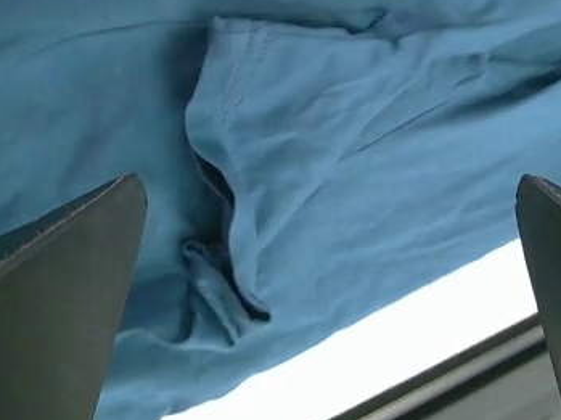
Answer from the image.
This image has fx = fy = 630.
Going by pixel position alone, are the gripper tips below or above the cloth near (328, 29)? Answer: In the photo, the gripper tips are below the cloth near (328, 29).
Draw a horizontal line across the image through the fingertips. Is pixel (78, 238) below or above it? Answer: In the image, pixel (78, 238) is below the fingertips.
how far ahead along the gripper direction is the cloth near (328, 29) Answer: Estimated 105mm.
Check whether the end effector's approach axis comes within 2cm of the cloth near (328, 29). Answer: No
